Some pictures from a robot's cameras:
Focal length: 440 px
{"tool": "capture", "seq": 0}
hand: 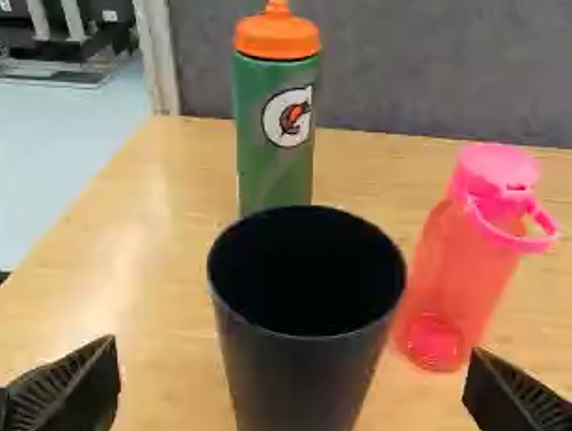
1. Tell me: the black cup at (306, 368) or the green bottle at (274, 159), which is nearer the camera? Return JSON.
{"estimate": "black cup"}
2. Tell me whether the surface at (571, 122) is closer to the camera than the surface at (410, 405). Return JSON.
{"estimate": false}
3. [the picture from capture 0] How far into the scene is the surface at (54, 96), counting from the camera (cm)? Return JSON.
{"estimate_cm": 259}
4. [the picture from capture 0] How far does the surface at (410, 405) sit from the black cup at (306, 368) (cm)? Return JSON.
{"estimate_cm": 19}
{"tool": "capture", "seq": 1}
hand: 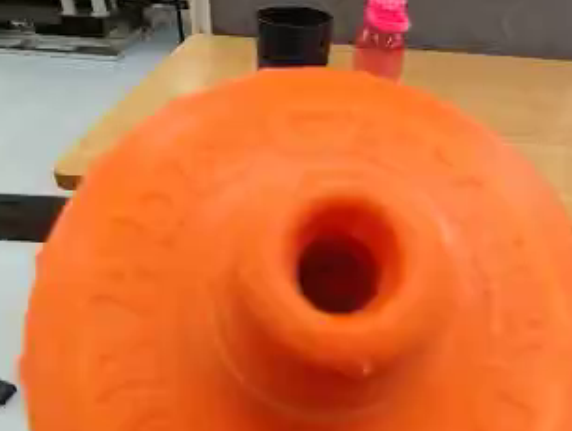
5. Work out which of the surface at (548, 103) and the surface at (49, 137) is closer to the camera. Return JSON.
{"estimate": "surface at (548, 103)"}
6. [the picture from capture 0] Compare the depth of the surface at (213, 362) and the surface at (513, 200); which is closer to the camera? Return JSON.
{"estimate": "surface at (513, 200)"}
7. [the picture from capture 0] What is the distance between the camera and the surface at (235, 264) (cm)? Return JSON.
{"estimate_cm": 23}
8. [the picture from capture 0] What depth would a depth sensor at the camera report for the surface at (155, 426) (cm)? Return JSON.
{"estimate_cm": 30}
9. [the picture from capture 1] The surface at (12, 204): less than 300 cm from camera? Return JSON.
{"estimate": true}
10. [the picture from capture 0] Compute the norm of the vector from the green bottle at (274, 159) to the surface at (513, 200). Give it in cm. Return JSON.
{"estimate_cm": 21}
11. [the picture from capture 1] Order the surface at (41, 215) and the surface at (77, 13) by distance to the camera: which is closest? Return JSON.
{"estimate": "surface at (41, 215)"}
